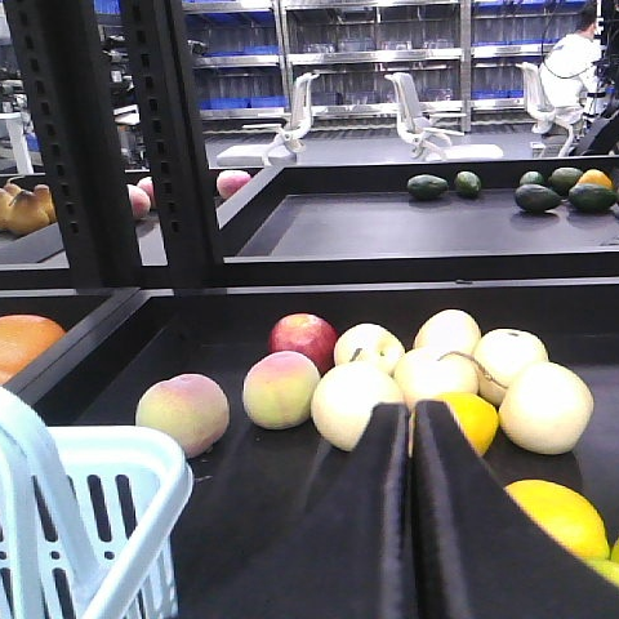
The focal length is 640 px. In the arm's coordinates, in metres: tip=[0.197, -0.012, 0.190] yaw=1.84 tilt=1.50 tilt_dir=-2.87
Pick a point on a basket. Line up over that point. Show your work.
Basket: at (92, 499)
Spot straight below the gripper: below the image
Offset right in the image: about -0.176 m
Offset up in the image: about 0.190 m
Image right, in the arm's axes = (cos(yaw), sin(yaw)) = (cos(1.84), sin(1.84)) = (-0.266, 0.964)
Image up, in the arm's axes = (-sin(yaw), cos(yaw)) = (-0.964, -0.266)
Move = offset right * image right + offset up * image up = -0.176 * (-0.266, 0.964) + 0.190 * (-0.964, -0.266) = (-0.136, -0.220) m
Target = tip + move = (0.197, -0.012) + (-0.136, -0.220) = (0.061, -0.232) m
Length of the move = sqrt((-0.136)^2 + (-0.220)^2) = 0.259 m
Lined up before moving (within 0.02 m)? 0.259 >= 0.02, so no
